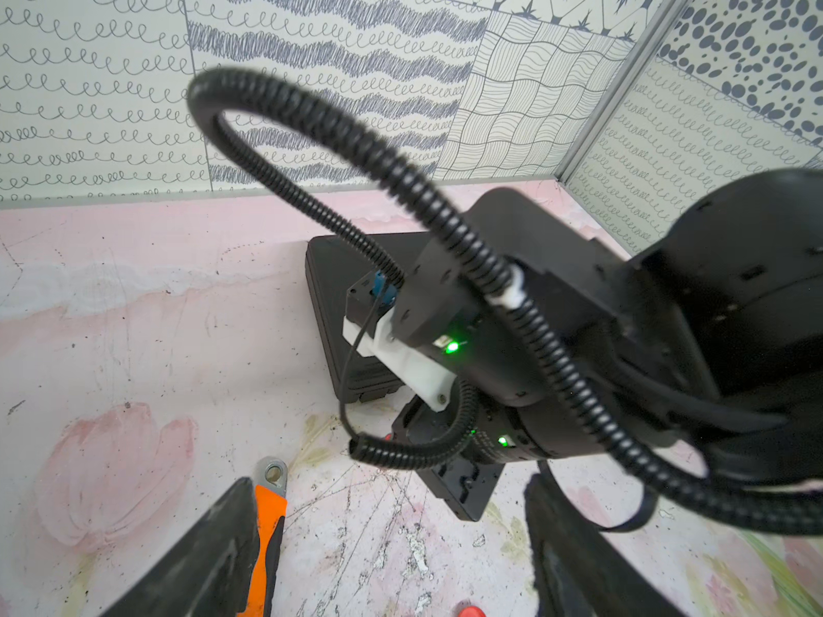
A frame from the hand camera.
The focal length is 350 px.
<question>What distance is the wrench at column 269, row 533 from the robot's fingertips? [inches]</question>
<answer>9.4</answer>
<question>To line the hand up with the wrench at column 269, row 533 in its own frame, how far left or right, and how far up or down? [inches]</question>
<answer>3.8 left and 7.5 down</answer>
